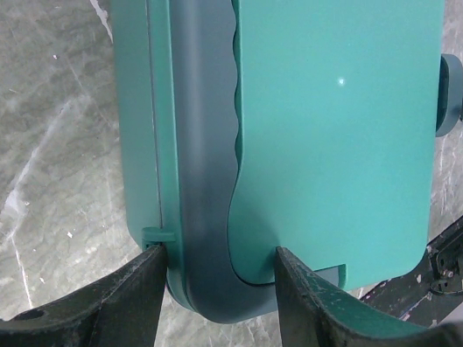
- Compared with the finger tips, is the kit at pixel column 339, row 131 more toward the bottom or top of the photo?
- top
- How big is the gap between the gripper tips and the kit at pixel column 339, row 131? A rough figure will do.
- 7 cm
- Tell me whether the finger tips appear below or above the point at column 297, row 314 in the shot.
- above
